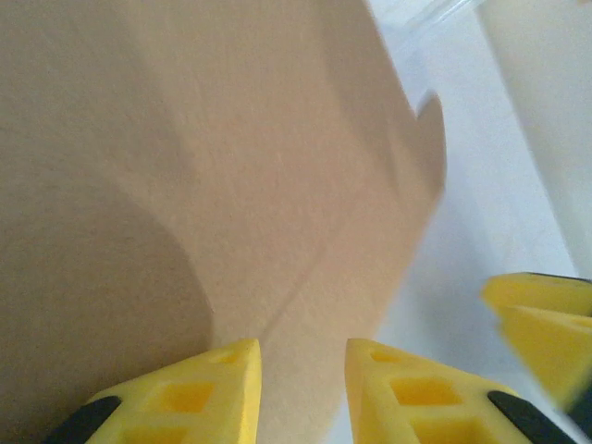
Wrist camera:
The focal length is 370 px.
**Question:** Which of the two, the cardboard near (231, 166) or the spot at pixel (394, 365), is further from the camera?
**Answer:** It's the cardboard near (231, 166).

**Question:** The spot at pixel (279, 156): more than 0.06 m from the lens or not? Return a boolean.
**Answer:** true

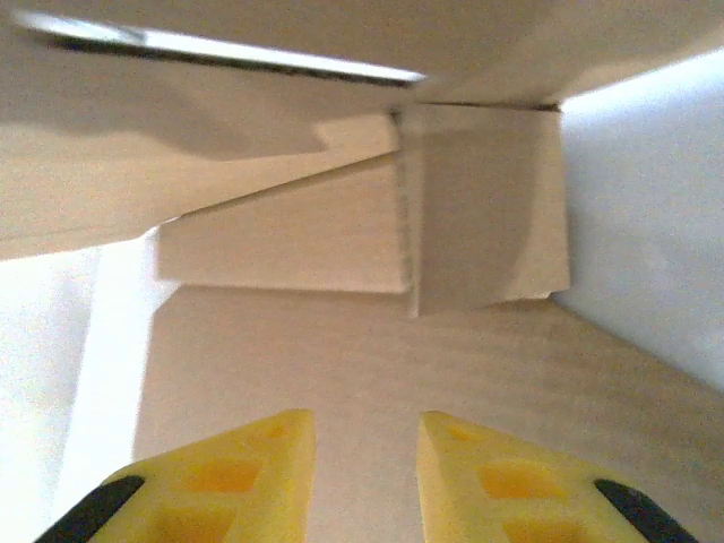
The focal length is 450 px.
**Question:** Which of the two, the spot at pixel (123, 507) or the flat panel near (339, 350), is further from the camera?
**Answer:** It's the flat panel near (339, 350).

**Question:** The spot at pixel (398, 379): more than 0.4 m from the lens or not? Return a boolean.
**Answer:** false

